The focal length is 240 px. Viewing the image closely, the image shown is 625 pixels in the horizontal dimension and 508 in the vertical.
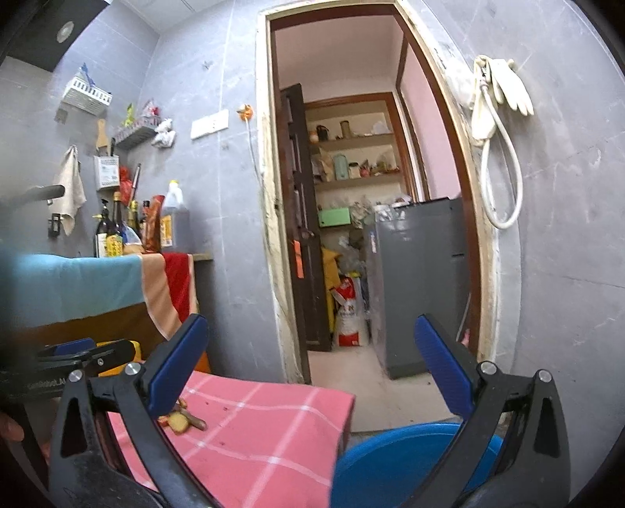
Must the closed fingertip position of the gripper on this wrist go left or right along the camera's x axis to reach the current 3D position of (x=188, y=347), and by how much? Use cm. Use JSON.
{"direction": "left", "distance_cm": 5.2}

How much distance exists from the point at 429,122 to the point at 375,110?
0.823 meters

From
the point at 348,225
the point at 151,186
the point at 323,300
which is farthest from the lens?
the point at 348,225

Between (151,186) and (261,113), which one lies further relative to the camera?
(151,186)

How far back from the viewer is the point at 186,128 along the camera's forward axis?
796 mm

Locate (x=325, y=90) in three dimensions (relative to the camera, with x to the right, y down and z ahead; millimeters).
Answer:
(163, -1455, 1875)

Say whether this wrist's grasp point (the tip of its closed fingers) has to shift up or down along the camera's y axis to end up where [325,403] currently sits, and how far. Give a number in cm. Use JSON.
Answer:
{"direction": "down", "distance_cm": 18.0}

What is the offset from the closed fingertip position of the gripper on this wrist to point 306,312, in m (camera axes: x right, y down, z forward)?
(-0.011, 0.382, 1.402)

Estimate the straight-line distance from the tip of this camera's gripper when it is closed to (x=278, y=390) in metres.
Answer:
0.279

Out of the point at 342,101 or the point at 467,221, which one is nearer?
the point at 467,221

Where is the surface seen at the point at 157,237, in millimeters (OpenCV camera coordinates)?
(-491, -36, 669)

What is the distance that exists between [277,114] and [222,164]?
0.283m

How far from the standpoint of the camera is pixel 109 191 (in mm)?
749

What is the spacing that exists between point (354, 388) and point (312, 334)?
556 mm

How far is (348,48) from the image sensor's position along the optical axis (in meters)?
1.405

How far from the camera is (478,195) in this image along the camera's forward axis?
619 millimetres

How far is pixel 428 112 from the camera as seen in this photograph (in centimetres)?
120.4

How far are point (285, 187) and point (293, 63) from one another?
5.035 feet

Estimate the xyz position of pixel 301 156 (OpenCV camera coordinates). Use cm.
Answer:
(-4.5, -61.7, 154.4)

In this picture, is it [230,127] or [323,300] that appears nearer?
[230,127]

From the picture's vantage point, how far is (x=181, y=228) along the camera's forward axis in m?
0.633

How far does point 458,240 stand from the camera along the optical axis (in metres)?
0.956

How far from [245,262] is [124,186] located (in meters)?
0.691

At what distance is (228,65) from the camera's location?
76.6cm

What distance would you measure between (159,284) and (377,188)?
1809 millimetres

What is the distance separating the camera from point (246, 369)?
755 millimetres

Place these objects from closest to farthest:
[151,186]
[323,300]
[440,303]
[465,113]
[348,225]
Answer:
[465,113] < [151,186] < [440,303] < [323,300] < [348,225]
